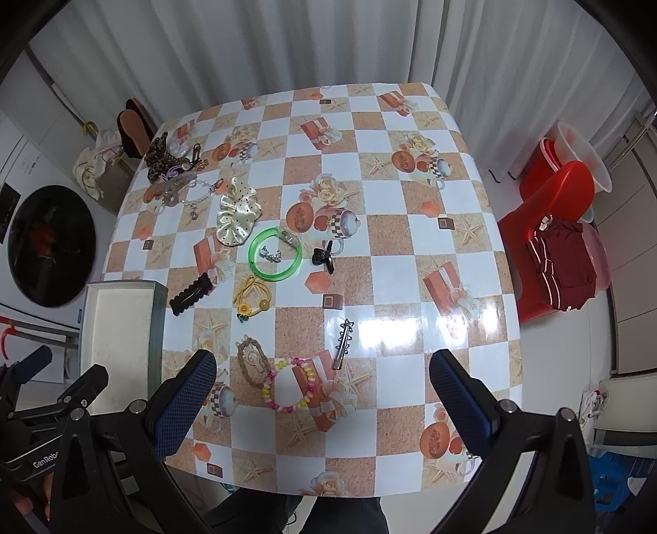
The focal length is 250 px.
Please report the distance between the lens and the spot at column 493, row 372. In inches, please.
The depth is 10.4 inches.
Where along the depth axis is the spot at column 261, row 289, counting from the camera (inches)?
Looks like 13.3 inches.
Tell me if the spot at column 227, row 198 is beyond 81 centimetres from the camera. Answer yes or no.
No.
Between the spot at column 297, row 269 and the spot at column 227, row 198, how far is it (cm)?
Roughly 15.9 centimetres in a straight line.
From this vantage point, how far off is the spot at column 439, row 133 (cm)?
That's 39.1 centimetres.
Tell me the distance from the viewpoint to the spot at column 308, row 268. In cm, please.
It's 34.0 centimetres away.
